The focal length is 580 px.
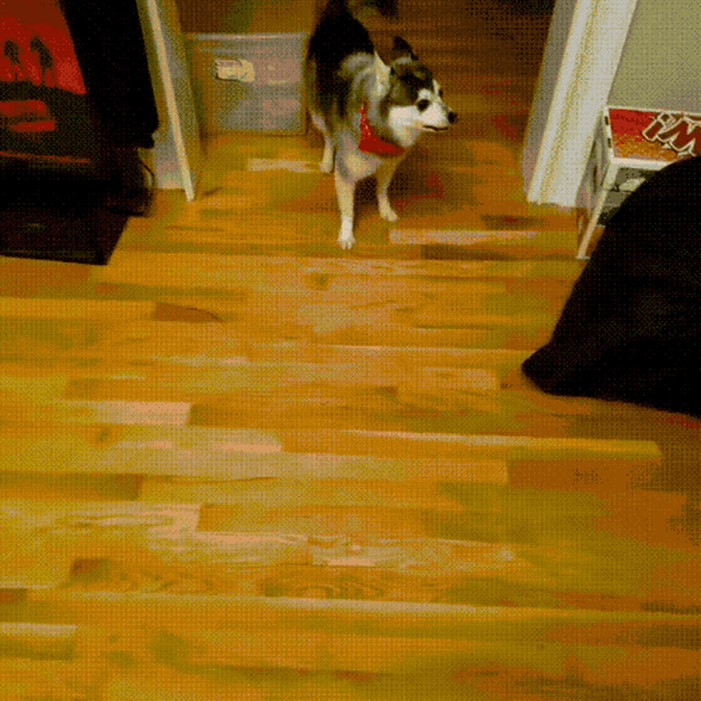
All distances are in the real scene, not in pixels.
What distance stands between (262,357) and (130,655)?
79 cm

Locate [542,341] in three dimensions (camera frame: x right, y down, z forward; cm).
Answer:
(57, -3, 172)

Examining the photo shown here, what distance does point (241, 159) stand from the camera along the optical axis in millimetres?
2264

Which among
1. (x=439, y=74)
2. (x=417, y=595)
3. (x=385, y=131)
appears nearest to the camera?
(x=417, y=595)

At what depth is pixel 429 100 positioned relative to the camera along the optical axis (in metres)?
1.57

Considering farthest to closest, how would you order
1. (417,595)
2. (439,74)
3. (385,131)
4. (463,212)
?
1. (439,74)
2. (463,212)
3. (385,131)
4. (417,595)

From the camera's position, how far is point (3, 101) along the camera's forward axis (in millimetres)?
1595

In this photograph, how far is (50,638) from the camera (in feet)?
3.91

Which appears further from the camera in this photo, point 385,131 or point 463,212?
point 463,212

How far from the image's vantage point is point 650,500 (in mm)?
1411

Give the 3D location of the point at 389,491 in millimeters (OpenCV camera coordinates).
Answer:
(95, 340, 1409)

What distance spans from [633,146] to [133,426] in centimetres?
160

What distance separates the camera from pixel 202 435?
1494mm

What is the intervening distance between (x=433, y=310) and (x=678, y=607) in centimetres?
97

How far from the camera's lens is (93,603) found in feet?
4.05

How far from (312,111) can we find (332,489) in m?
1.41

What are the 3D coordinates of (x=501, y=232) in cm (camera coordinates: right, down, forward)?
(53, -41, 203)

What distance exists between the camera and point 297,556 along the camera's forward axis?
1306 millimetres

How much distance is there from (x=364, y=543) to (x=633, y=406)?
83 cm

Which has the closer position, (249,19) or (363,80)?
(363,80)

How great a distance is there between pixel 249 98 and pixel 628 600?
2.04 meters

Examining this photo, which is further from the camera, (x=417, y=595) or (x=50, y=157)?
(x=50, y=157)

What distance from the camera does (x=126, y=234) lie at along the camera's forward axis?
1990 mm
